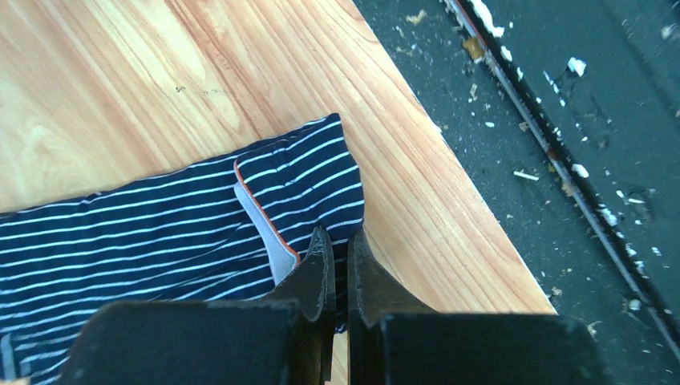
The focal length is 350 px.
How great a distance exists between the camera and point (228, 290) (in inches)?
6.56

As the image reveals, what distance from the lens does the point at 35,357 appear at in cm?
17.7

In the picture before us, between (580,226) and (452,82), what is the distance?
95mm

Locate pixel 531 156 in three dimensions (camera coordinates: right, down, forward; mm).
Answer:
(90, -19, 167)

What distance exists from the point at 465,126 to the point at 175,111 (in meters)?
0.141

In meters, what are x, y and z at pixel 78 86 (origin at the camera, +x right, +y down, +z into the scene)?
(-0.134, -0.055, 0.171)

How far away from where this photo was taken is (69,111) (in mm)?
174

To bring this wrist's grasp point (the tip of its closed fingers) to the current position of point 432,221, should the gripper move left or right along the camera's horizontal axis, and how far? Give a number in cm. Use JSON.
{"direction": "right", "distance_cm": 4.1}

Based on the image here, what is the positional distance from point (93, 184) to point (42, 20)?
8.2 cm

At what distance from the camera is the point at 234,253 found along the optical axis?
16.6cm

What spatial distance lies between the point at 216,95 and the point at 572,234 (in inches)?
7.32

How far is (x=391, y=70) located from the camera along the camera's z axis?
0.492ft

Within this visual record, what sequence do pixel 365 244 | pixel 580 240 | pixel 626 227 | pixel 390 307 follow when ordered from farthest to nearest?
pixel 580 240, pixel 626 227, pixel 365 244, pixel 390 307

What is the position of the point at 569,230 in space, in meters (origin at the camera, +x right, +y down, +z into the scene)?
(0.110, 0.017, 0.170)

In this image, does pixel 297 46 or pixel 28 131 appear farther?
pixel 28 131

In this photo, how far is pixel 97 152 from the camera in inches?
6.92

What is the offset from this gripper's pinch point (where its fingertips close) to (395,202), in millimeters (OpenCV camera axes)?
(24, -14, 10)

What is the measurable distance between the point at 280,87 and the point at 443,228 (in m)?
0.098

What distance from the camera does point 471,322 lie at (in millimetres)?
34

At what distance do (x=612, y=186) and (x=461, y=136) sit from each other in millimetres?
66

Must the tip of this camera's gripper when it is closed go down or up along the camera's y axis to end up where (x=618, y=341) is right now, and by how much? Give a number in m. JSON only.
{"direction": "down", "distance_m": 0.056}

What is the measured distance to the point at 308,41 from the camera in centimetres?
15.3

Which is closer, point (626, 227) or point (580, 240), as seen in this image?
point (626, 227)

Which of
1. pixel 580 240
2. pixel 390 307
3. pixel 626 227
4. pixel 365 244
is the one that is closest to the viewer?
pixel 390 307

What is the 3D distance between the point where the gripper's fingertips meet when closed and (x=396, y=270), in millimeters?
34

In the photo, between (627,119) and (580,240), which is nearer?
(627,119)

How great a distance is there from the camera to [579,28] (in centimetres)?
13.8
